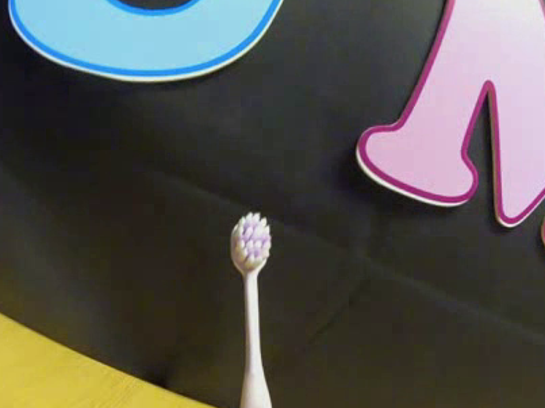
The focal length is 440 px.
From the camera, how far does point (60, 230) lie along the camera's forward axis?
15.65 inches

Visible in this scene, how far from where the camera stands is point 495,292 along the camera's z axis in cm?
37.4

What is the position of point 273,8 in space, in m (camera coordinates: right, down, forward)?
(0.002, -0.197, 0.348)

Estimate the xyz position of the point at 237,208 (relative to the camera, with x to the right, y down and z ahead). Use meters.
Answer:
(-0.031, 0.005, 0.380)

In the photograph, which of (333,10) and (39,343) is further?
(39,343)

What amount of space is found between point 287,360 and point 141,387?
0.172 m

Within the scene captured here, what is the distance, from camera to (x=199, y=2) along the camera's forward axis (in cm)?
34.6

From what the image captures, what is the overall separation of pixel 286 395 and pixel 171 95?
0.357 metres

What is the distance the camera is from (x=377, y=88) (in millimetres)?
355

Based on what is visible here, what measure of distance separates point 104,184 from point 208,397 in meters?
0.284

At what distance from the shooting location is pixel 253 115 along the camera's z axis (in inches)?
14.30

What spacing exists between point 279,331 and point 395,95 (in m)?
0.271

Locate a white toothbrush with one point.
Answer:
(250, 334)

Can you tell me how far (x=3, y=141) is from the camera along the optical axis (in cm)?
37.9

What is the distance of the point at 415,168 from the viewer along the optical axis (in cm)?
36.0

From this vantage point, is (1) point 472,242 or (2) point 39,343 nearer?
(1) point 472,242

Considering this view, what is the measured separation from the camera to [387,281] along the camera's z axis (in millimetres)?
382

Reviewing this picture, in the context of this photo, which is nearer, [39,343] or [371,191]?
[371,191]
